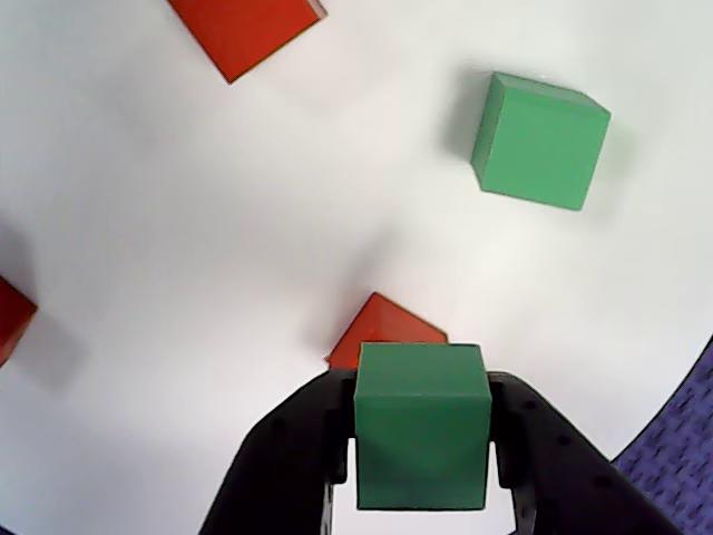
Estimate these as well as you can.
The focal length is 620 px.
How far away does the red cube near 384,326 sit from the point where this was shot in mm? Number only. 148
If I'm looking through this camera, how far away is the spot at pixel 193,386 in mm? Number only. 154
At what distance from the camera does the spot at pixel 622,155 appear in mm? Number only. 137
Estimate depth: the spot at pixel 414,168. Give it in mm. Number only. 135
what depth is the spot at pixel 613,408 at
Give it in mm. Number only. 165
Quick one: depth of the spot at pixel 535,55 in mm? Number only. 127
From this vantage point, how far off is the spot at pixel 435,83 in mm? Number only. 128
Camera-to-spot at pixel 579,116 range in mm? Number only. 119
